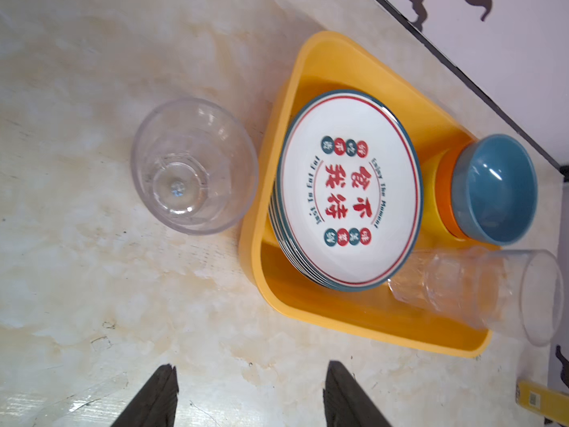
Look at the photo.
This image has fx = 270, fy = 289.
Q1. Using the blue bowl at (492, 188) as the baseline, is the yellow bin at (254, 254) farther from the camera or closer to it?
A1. Closer.

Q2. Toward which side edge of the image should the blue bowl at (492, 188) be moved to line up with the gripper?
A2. Left.

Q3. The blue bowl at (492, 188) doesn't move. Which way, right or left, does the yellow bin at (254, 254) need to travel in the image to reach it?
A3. Right.

